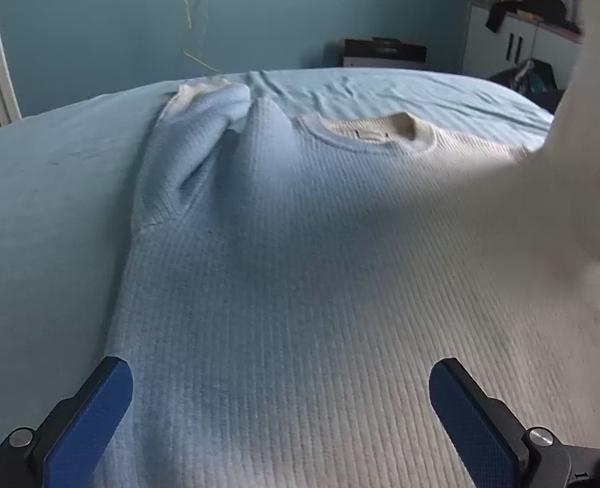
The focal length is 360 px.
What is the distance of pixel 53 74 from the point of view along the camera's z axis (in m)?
1.31

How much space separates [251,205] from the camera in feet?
1.21

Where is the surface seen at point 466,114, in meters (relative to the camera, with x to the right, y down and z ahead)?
(0.362, -0.282, 0.680)

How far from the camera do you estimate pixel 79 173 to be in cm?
45.6

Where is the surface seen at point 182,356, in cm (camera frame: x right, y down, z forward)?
(-8.8, 8.5, 24.9)

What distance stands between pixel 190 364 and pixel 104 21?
1696mm

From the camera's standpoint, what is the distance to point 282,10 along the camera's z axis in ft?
4.61

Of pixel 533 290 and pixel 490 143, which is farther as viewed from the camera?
pixel 490 143

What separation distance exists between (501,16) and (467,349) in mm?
1796

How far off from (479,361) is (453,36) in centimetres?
197.7

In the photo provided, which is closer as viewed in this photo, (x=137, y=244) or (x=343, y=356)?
(x=343, y=356)

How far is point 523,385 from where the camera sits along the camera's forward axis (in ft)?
0.78

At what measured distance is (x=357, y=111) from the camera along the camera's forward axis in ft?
2.07

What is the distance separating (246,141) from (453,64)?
184.2 cm

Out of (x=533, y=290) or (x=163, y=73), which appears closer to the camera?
(x=533, y=290)

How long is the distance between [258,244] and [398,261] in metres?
0.13

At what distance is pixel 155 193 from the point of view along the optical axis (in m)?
0.35

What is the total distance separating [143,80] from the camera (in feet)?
4.83

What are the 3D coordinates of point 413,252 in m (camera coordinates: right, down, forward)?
(0.114, 0.008, 0.345)

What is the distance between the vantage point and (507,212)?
40.7 cm

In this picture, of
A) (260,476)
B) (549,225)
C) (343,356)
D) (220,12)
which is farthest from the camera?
(220,12)

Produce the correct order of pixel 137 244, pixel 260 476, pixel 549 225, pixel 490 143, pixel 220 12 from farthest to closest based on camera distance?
pixel 220 12, pixel 490 143, pixel 549 225, pixel 137 244, pixel 260 476

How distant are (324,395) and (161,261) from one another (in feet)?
0.61
